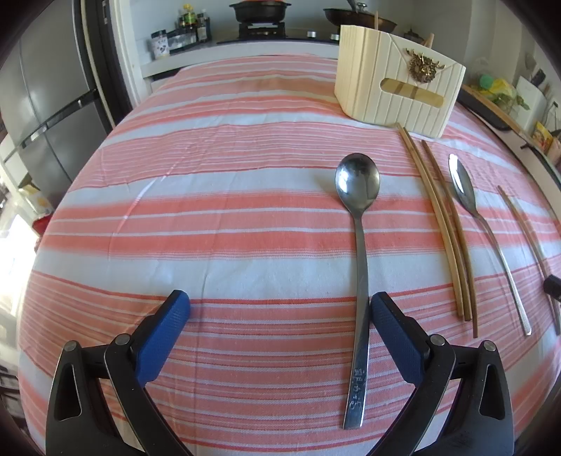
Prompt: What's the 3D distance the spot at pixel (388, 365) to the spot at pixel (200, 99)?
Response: 37.5 centimetres

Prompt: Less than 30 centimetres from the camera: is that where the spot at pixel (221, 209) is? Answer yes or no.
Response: yes

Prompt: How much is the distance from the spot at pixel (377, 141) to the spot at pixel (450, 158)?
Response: 8.5 centimetres

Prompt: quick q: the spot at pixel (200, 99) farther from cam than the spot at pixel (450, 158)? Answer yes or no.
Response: yes

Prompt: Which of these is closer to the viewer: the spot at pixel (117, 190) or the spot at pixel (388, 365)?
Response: the spot at pixel (388, 365)

